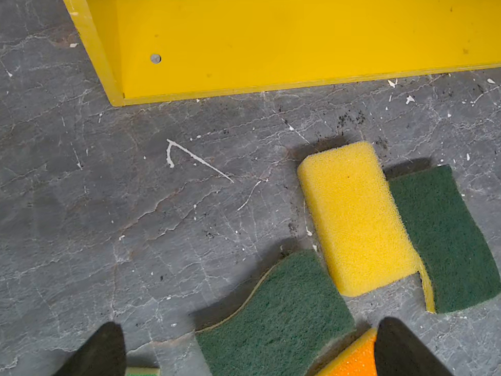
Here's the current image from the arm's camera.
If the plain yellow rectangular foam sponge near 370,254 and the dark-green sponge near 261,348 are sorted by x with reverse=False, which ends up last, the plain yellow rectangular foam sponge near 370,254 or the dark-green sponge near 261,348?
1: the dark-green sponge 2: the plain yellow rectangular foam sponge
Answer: 2
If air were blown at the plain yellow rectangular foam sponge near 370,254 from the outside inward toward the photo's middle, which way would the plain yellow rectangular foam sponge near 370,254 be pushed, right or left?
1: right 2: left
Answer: 2
